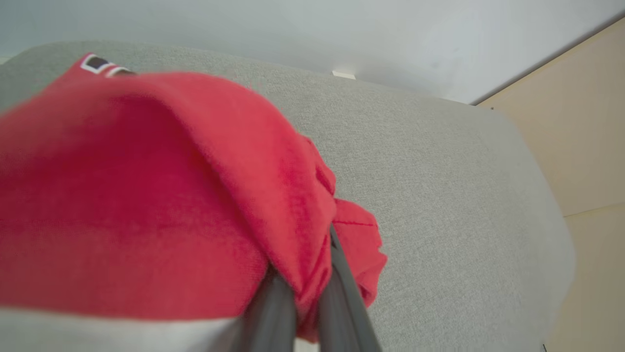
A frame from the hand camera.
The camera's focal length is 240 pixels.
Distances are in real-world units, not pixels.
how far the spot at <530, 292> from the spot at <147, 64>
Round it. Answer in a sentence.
The spot at <530, 292> and the spot at <147, 64> sit about 0.48 meters from each other.
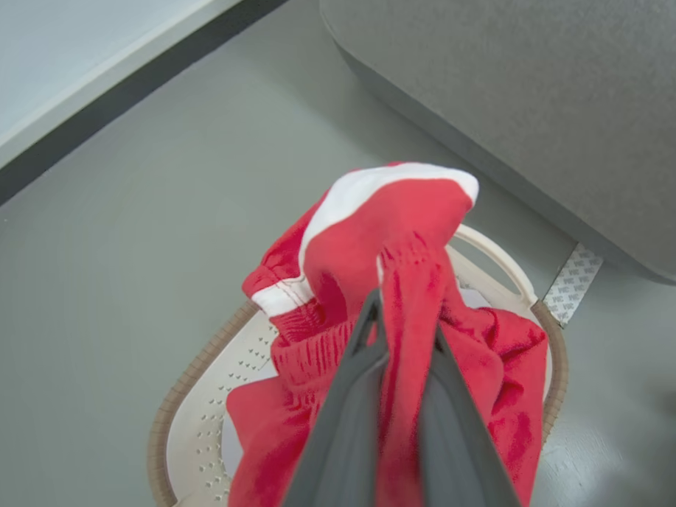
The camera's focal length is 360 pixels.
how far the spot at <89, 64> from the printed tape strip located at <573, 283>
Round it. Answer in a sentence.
The spot at <89, 64> and the printed tape strip located at <573, 283> sit about 0.68 meters from each other.
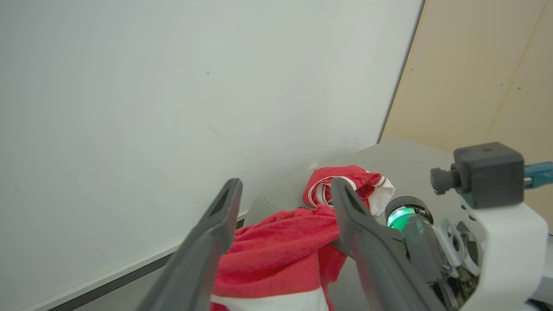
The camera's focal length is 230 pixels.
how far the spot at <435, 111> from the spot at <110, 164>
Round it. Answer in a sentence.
The spot at <435, 111> and the spot at <110, 164> sit about 1.53 meters from each other.
